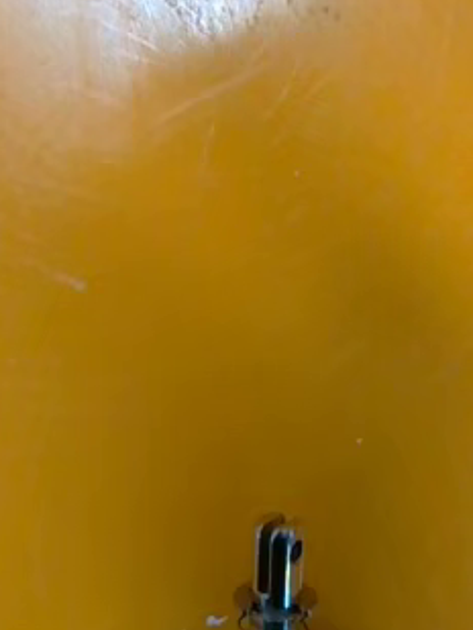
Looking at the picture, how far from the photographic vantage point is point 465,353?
0.091 meters

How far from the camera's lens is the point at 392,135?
0.087m

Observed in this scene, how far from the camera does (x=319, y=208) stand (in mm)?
88

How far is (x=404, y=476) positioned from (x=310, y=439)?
12 mm

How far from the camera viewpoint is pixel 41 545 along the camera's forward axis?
3.72 inches

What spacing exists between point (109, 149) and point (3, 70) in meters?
0.014

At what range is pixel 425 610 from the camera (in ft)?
0.315

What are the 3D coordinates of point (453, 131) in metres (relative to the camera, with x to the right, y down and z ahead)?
(0.024, -0.020, 0.087)

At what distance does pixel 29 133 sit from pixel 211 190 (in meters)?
0.020

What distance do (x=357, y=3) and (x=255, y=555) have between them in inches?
2.44

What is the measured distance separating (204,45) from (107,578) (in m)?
0.062

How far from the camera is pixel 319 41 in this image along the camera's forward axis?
0.086m

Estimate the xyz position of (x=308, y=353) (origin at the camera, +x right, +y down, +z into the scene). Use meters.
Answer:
(0.008, 0.004, 0.091)

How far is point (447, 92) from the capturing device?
0.087 meters

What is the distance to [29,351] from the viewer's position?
0.091 metres

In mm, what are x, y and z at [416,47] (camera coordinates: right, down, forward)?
(19, -29, 86)

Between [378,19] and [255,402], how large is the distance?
0.144 ft

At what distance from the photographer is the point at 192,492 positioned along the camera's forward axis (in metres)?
0.093
